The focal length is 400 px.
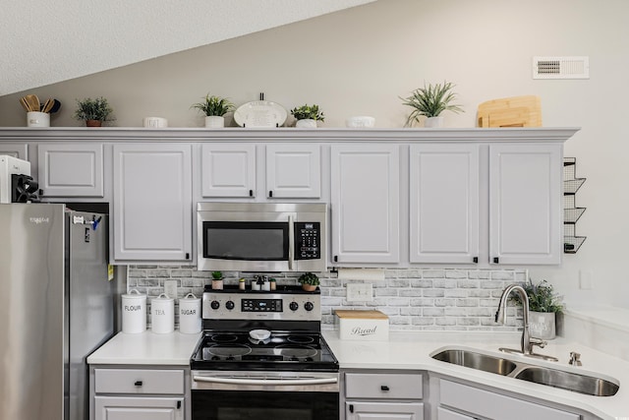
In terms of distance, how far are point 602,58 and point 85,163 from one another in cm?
339

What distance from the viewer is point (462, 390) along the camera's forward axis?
6.52 ft

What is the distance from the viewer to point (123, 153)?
243 cm

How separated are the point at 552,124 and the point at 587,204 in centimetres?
57

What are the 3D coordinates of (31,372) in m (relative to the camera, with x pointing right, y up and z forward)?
(-1.34, -0.77, 1.91)

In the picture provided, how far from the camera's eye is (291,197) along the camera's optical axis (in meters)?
2.44

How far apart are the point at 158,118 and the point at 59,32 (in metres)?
0.71

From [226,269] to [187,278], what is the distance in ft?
1.63

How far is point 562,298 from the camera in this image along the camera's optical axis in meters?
2.66

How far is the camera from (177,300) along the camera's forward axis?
275cm

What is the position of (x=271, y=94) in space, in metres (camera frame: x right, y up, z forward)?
(-0.30, 0.80, 2.79)

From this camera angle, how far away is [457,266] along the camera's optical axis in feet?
7.96

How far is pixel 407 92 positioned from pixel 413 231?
3.29 ft

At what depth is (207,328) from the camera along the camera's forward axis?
2600 millimetres

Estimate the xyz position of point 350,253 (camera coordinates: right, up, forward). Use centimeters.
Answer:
(22, -26, 243)

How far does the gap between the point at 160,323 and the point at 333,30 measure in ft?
7.45

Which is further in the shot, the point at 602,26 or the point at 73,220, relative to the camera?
the point at 602,26

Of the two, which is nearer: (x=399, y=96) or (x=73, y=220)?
(x=73, y=220)

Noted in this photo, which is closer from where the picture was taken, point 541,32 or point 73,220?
point 73,220

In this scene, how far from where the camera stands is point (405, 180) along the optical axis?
95.7 inches

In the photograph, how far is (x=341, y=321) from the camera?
8.26ft
